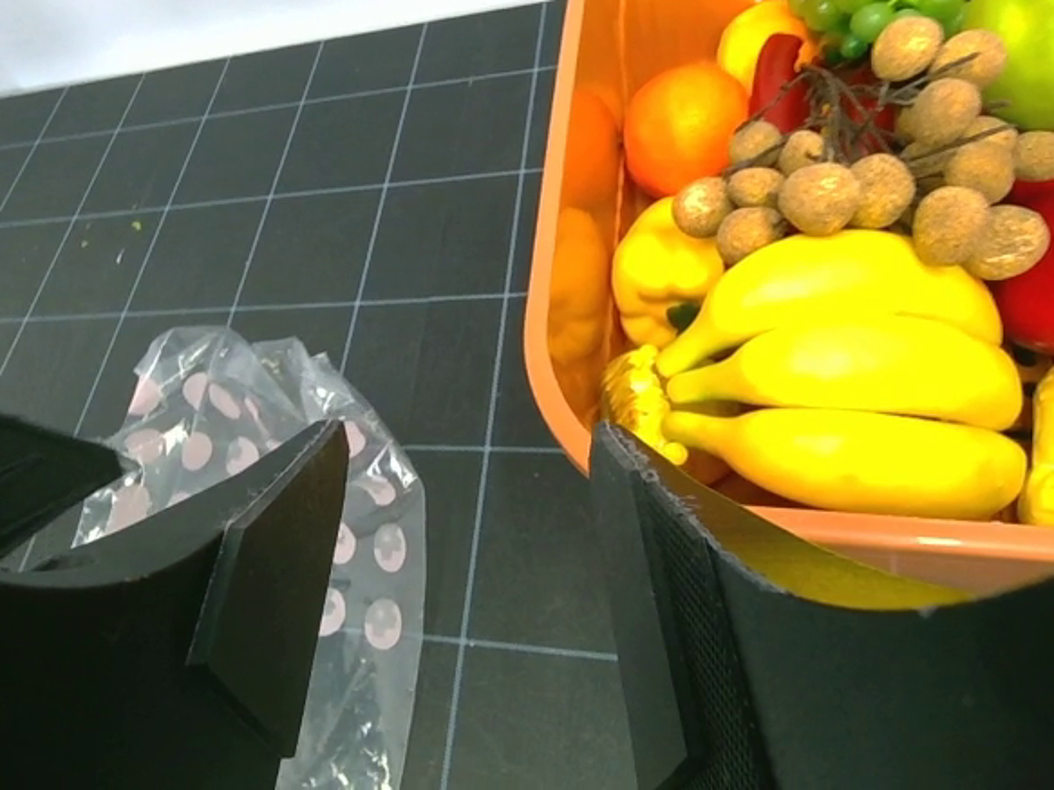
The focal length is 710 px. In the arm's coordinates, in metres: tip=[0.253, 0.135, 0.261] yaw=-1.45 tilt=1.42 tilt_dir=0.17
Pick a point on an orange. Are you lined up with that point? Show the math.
Orange: at (684, 122)
Spot straight below the gripper: (620, 634)
Error right in the picture ~ 0.069 m
Error up in the picture ~ 0.236 m
Picture right, in the arm's axes = (cos(yaw), sin(yaw)) = (cos(-1.45), sin(-1.45)) = (0.121, -0.993)
Picture up, in the arm's axes = (-sin(yaw), cos(yaw)) = (0.993, 0.121)
Move = error right * picture right + error up * picture up = 0.069 * (0.121, -0.993) + 0.236 * (0.993, 0.121) = (0.243, -0.040) m
New position = tip + move = (0.253, 0.135) + (0.243, -0.040) = (0.496, 0.095) m
Distance to move = sqrt(0.243**2 + (-0.040)**2) = 0.246 m
Lined up (within 0.02 m)? 0.246 >= 0.02, so no
